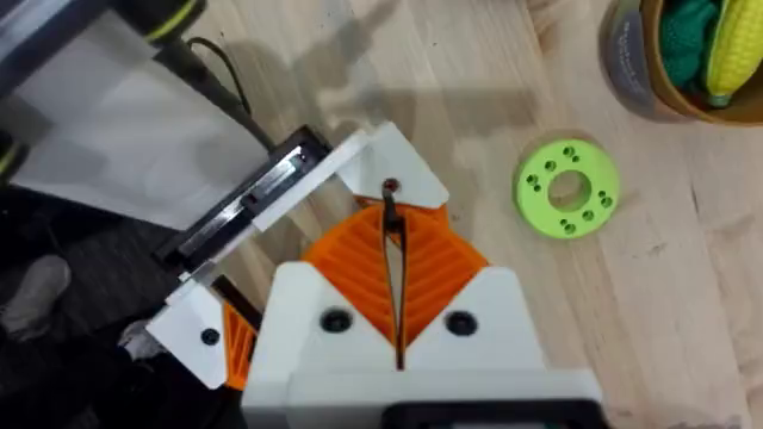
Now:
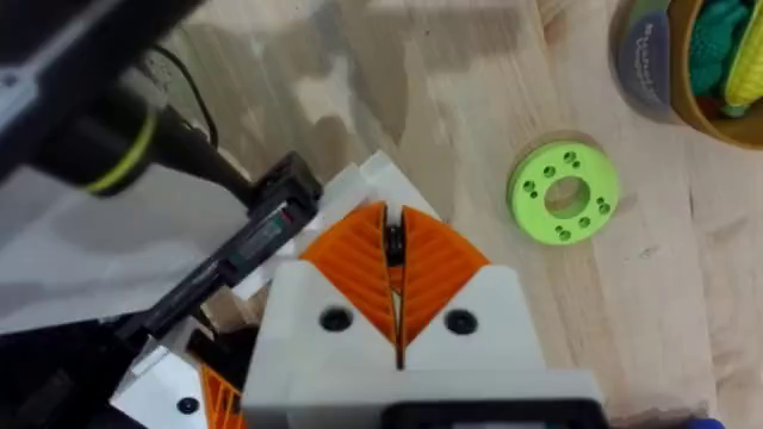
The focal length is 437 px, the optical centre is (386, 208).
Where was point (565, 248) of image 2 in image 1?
[572, 243]
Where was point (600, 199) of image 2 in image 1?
[601, 193]
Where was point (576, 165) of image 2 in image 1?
[575, 159]
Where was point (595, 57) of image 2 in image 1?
[588, 62]
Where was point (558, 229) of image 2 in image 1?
[563, 222]
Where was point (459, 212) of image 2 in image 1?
[468, 208]
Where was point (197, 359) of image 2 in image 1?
[220, 294]
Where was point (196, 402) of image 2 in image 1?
[217, 334]
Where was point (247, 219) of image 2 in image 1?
[267, 157]
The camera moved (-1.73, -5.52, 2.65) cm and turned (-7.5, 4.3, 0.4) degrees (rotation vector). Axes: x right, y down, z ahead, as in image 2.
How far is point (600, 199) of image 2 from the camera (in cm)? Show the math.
Match in image 1: (601, 193)
Lens distortion: small
With the camera's turn undone = (601, 193) rotated by (7.5, -4.3, -0.4) degrees = (564, 135)
Parallax in y = 135 − 199 = -64 px
Pixels from centre = 135 − 208 = -73 px
Depth = (focal length × move down − pixels from centre × move ahead) ÷ parallax = (437 × (-5.52) − (-73) × 2.65) ÷ (-64) = (-2412.24 − (-193.45)) ÷ (-64) = -2218.79 ÷ (-64) = 34.7 cm
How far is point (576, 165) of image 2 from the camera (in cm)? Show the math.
Match in image 1: (575, 159)
Lens distortion: small
With the camera's turn undone = (575, 159) rotated by (7.5, -4.3, -0.4) degrees = (541, 101)
Parallax in y = 101 − 165 = -64 px
Pixels from centre = 101 − 208 = -107 px
Depth = (focal length × move down − pixels from centre × move ahead) ÷ parallax = (437 × (-5.52) − (-107) × 2.65) ÷ (-64) = (-2412.24 − (-283.55)) ÷ (-64) = -2128.69 ÷ (-64) = 33.3 cm
